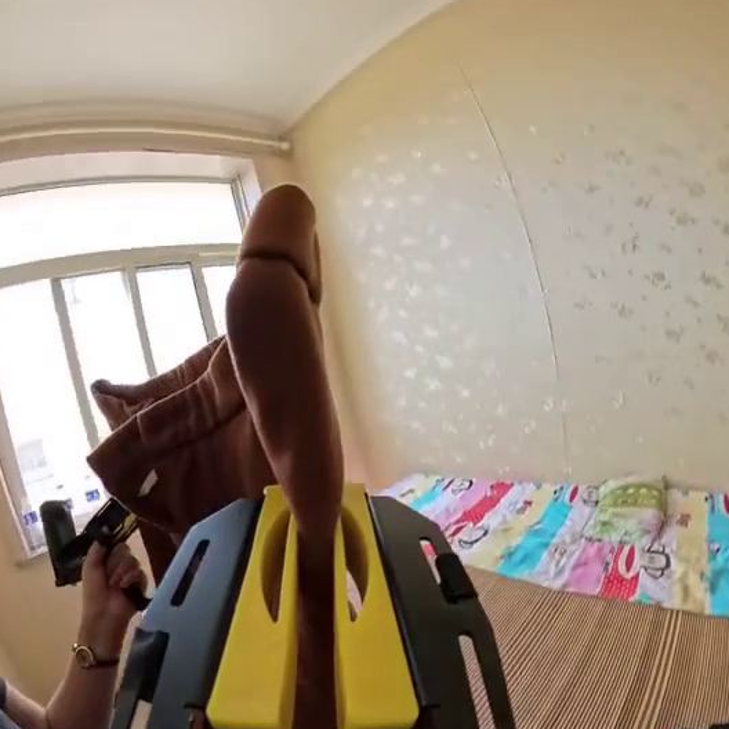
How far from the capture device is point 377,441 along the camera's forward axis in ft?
7.832

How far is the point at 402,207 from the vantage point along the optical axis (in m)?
2.130

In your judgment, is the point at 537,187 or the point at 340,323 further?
the point at 340,323

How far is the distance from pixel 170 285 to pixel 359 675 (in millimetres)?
2458

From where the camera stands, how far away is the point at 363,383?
8.005ft

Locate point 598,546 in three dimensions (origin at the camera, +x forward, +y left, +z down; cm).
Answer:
(105.7, -79.0, 52.2)

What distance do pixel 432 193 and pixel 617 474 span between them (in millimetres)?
1571

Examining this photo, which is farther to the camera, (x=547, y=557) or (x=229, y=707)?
(x=547, y=557)

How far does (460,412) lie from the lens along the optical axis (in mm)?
1986

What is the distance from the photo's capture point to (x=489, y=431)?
6.123ft

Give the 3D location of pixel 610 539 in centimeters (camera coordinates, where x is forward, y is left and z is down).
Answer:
(107.1, -84.5, 50.4)

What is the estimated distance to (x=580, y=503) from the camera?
1.370m

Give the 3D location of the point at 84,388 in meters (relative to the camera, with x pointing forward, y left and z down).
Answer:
(1.642, 1.383, 0.031)

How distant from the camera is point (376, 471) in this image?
94.56 inches

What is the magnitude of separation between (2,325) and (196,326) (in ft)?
3.594

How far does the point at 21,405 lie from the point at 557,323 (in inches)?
98.15

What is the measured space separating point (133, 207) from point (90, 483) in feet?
5.505

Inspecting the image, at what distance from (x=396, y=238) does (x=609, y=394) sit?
132.9 cm

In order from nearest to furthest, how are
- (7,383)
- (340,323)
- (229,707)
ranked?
(229,707) → (7,383) → (340,323)

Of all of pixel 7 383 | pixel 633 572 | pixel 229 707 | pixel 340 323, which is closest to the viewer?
pixel 229 707

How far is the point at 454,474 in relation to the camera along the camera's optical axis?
79.12 inches

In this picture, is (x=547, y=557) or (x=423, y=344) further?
(x=423, y=344)

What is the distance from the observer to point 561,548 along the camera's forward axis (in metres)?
1.102
